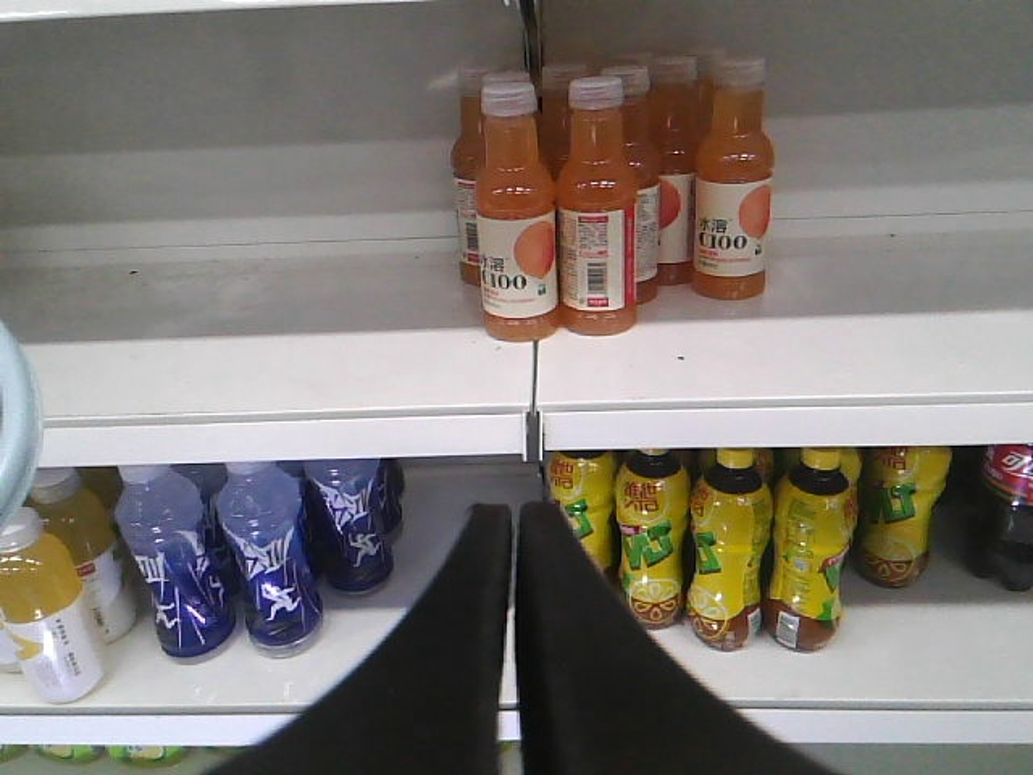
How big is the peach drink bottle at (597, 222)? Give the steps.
Physical size ≈ 19.7 cm
Edges: (597, 76), (597, 335)
Apparent size = 335 - 76 = 259 px
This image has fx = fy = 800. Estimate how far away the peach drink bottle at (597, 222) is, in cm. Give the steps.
Depth = focal length * physical size / apparent size = 800 * 19.7 / 259 = 60.8 cm
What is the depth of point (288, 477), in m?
0.713
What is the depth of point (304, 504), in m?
0.741
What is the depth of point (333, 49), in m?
0.781
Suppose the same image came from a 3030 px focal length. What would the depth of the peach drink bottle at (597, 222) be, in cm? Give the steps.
Depth = focal length * physical size / apparent size = 3030 * 19.7 / 259 = 230.5 cm
